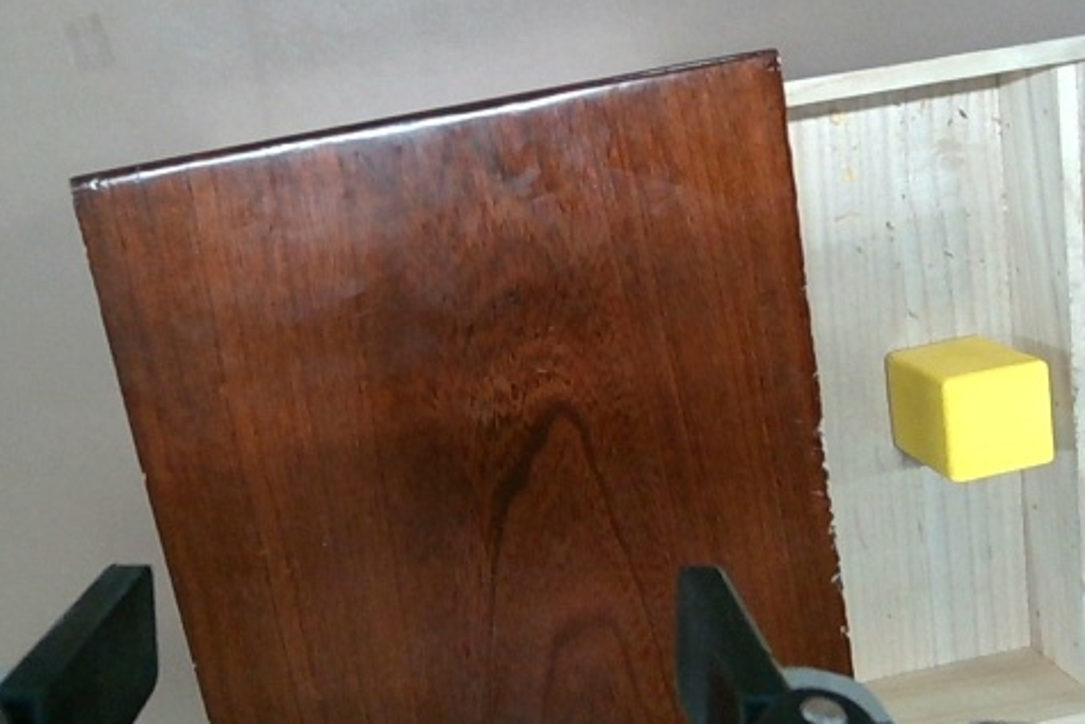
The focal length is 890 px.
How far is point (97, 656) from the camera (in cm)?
12.9
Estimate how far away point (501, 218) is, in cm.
32.0
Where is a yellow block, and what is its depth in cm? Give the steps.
Position in the image: (965, 396)
Edge pixels: (961, 338), (981, 476)
Size in the image = √((981 − 961)² + (476 − 338)²) = 139 px
Actual size ≈ 6.6 cm
Distance = focal length × actual size ÷ size in the image = 890 × 6.6 ÷ 139 = 42.3 cm
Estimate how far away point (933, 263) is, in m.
0.426
